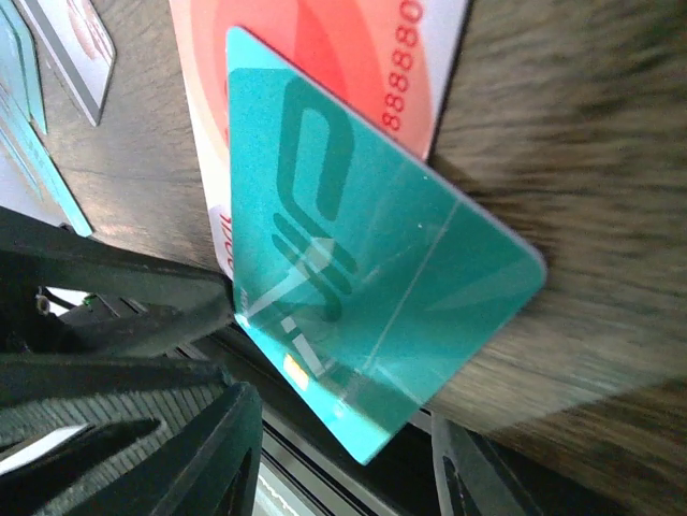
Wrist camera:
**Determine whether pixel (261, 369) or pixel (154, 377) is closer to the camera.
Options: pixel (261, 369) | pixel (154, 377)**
pixel (154, 377)

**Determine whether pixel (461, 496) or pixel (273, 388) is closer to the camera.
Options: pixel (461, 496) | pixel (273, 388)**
pixel (461, 496)

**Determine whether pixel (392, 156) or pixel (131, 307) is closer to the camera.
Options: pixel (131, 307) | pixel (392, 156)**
pixel (392, 156)

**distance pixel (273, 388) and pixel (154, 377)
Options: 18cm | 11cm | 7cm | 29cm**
7cm

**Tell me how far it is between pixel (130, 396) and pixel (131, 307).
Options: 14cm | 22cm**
22cm

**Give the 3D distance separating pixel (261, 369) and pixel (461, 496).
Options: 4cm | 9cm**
9cm

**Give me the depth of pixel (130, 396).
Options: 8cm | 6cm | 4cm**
8cm

